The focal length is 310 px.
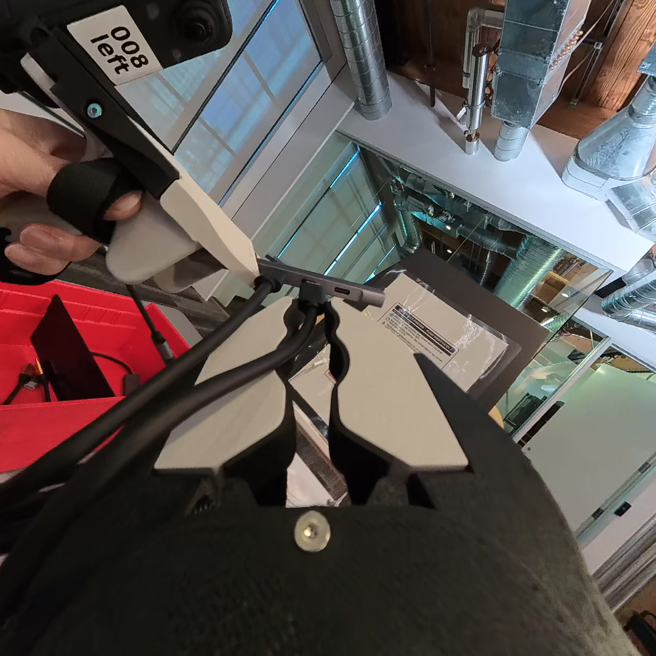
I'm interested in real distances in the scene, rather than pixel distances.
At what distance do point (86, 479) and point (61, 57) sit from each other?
159 mm

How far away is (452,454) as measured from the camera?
68 millimetres

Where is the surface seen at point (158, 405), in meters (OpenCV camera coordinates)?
(-0.044, 0.020, 0.078)

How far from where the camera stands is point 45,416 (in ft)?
0.835

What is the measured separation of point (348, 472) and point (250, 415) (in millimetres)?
28

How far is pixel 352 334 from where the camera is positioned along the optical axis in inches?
4.12

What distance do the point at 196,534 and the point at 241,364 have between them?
47 mm

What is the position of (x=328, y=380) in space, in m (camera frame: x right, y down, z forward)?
(0.000, 0.085, 0.502)

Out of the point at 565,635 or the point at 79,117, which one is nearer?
the point at 565,635

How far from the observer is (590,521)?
321.6cm

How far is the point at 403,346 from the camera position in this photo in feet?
0.327

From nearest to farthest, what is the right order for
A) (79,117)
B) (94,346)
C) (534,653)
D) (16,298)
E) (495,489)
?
1. (534,653)
2. (495,489)
3. (79,117)
4. (16,298)
5. (94,346)

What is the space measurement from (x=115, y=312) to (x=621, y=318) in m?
3.838

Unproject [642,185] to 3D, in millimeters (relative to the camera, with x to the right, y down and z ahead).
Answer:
(2080, -946, 2092)

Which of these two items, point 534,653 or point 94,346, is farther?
point 94,346

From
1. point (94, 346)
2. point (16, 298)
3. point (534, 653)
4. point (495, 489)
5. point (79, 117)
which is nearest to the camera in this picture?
point (534, 653)

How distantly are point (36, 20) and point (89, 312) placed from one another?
1.321 feet

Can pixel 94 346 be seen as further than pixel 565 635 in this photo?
Yes

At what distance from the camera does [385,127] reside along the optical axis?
3.111 metres

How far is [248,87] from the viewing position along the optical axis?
2.780 m

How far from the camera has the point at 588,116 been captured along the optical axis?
250.1cm

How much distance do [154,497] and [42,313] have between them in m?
0.478

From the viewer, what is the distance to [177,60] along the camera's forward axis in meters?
0.174
